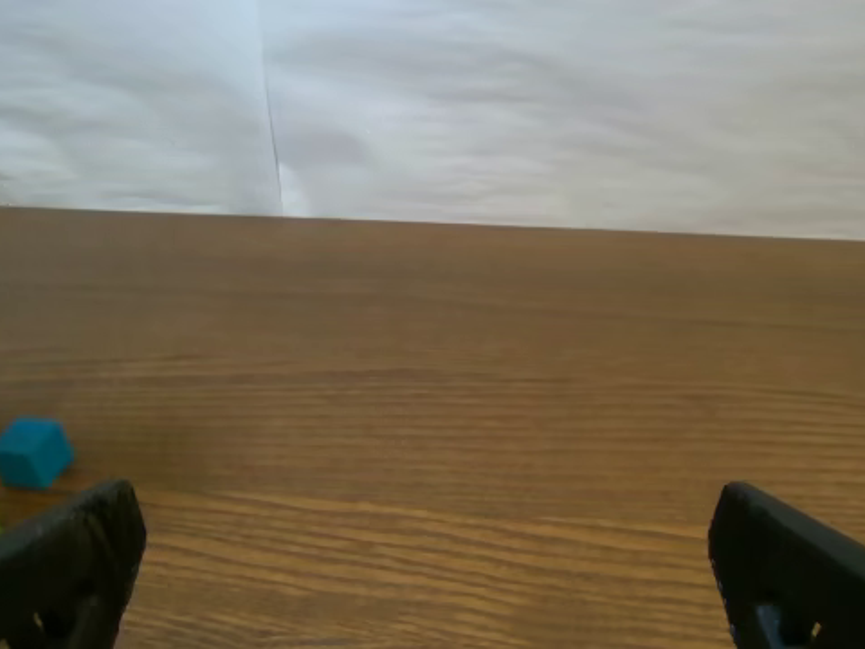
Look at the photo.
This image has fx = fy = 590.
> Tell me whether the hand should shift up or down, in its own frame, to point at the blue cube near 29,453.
Down.
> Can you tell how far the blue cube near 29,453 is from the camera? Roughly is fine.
Around 315 mm.
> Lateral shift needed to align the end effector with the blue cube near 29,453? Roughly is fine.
216 mm to the left.
